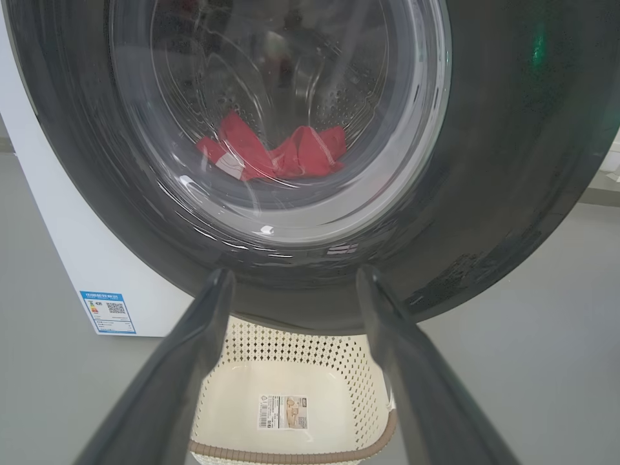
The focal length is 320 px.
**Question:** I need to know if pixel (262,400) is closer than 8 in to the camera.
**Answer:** nope

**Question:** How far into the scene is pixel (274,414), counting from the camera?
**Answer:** 18.4 in

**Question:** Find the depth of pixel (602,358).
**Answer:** 28.2 in

